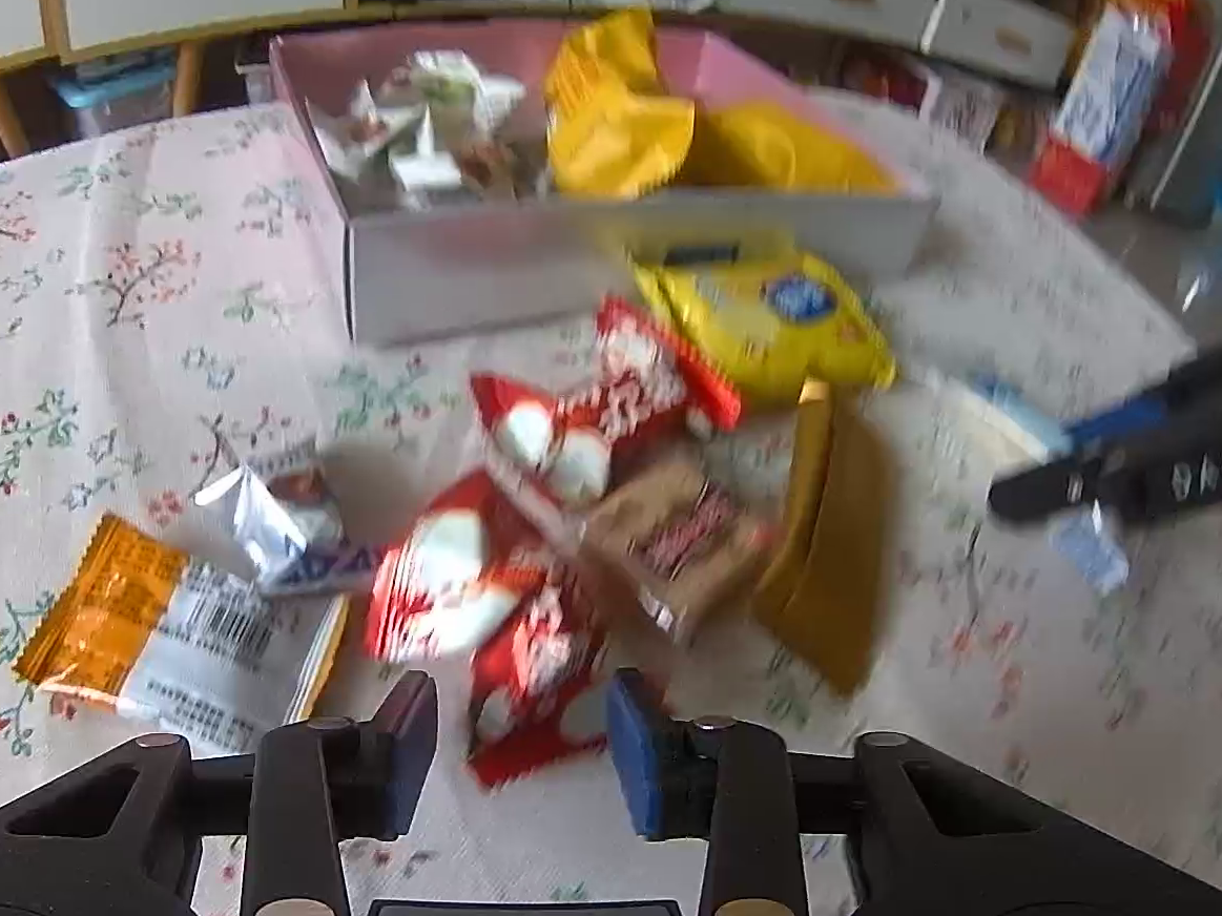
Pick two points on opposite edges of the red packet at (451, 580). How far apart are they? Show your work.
Actual size ≈ 4.2 cm
Opposite edges: (378, 657), (517, 511)
Apparent size = √((517 - 378)² + (657 - 511)²) = 202 px
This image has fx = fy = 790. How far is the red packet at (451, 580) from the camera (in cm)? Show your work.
Distance from the camera = focal length × actual size / apparent size = 790 × 4.2 / 202 = 16.4 cm
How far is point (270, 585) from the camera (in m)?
0.17
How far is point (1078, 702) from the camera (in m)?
0.18
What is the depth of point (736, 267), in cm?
25.2
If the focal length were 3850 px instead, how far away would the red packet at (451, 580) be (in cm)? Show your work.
Distance from the camera = focal length × actual size / apparent size = 3850 × 4.2 / 202 = 80.0 cm
